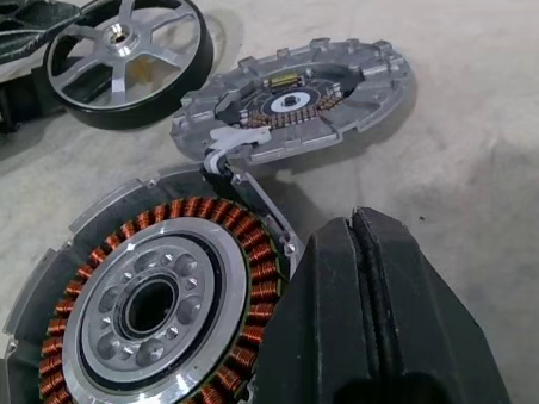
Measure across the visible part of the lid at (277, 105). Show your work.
Physical size ≈ 8.6 cm
Edge pixels: (172, 134), (409, 69)
Size in the image = √((409 - 172)² + (134 - 69)²) = 246 px
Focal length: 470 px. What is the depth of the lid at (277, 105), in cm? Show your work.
Depth = focal length × physical size / size in the image = 470 × 8.6 / 246 = 16.4 cm
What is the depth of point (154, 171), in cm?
20.0
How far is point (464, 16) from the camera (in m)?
0.187
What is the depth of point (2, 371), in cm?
12.6
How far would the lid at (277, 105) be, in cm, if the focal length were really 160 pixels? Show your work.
Depth = focal length × physical size / size in the image = 160 × 8.6 / 246 = 5.6 cm
